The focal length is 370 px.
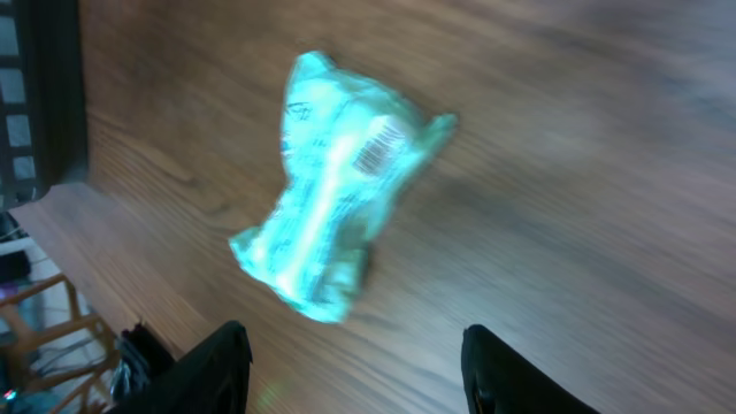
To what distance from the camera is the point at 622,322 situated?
14.8 centimetres

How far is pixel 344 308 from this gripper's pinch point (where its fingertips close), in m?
0.103

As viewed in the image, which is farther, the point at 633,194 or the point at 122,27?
the point at 122,27

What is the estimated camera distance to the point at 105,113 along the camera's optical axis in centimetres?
32.8

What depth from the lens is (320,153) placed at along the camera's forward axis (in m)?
0.173

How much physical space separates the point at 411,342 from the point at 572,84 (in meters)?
0.149

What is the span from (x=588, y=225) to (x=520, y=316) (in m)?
0.052

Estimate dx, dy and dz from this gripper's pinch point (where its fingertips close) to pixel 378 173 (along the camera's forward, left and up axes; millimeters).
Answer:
(67, -6, 49)

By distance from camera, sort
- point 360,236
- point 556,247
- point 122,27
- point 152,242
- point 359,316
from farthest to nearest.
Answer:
point 152,242, point 122,27, point 359,316, point 360,236, point 556,247

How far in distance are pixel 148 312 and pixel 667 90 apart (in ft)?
1.420

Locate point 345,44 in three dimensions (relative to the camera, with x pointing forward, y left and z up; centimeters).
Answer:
(18.5, 1.0, 8.0)

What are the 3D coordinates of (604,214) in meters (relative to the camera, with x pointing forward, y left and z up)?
(0.143, -0.093, -0.004)

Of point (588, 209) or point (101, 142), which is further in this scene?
point (101, 142)

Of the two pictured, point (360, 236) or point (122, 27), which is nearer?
point (360, 236)

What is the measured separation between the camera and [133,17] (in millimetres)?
272

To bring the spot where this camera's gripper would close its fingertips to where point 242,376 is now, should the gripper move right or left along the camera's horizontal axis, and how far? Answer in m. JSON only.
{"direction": "left", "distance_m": 0.027}

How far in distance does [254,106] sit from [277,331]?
0.158 metres

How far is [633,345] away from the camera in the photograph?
14.8cm

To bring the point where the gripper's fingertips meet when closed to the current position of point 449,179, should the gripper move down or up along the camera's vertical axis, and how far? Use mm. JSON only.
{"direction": "up", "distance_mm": 47}

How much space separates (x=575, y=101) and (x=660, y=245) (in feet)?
0.201

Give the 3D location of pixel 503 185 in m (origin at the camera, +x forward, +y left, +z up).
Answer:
(0.161, -0.060, 0.008)

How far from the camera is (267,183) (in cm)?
23.8

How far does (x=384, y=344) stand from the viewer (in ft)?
0.716

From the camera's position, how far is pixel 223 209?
26.9 cm

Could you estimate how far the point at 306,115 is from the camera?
17.7cm

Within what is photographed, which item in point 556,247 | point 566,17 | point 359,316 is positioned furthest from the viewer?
point 359,316

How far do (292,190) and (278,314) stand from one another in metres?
0.121
